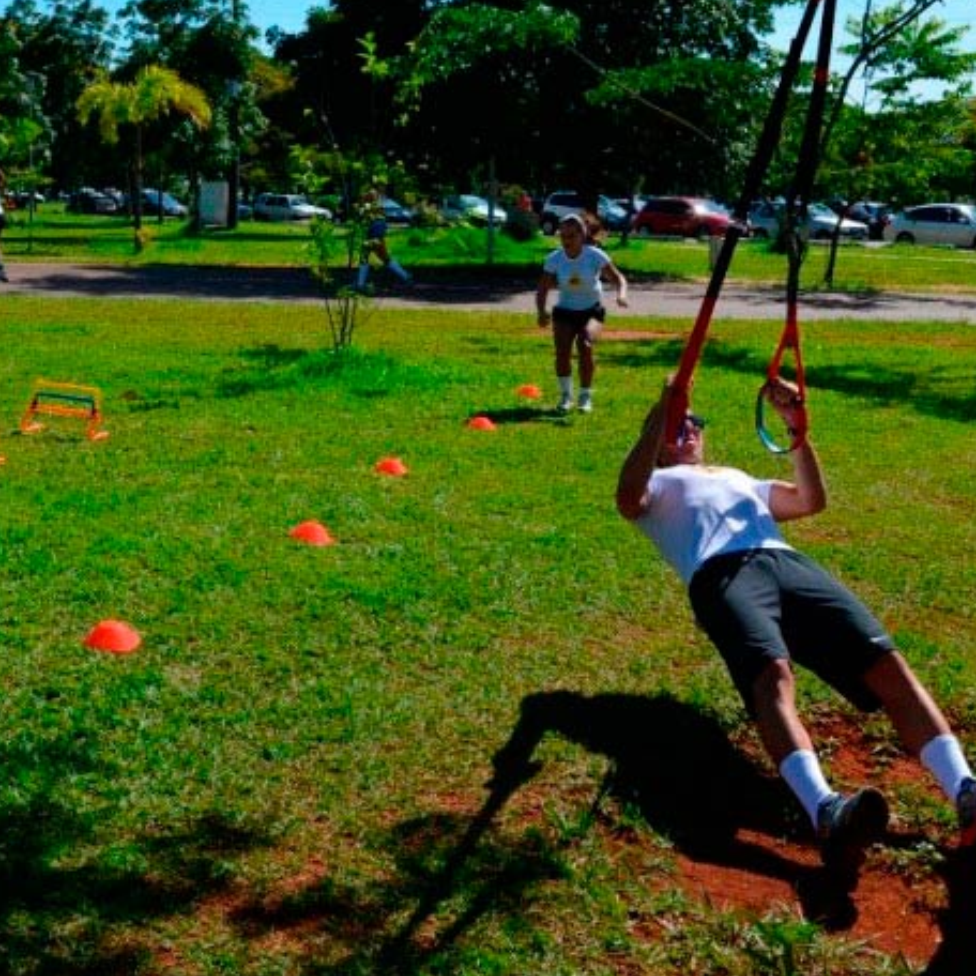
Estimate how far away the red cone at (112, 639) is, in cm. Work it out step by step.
Endpoints: (86, 634), (142, 643)
Actual span ≈ 23.7 cm
Apparent span = sqrt((142 - 86)^2 + (643 - 634)^2) = 57 px
Focal length ≈ 1390 px
Depth = focal length * actual span / apparent span = 1390 * 23.7 / 57 = 577.9 cm
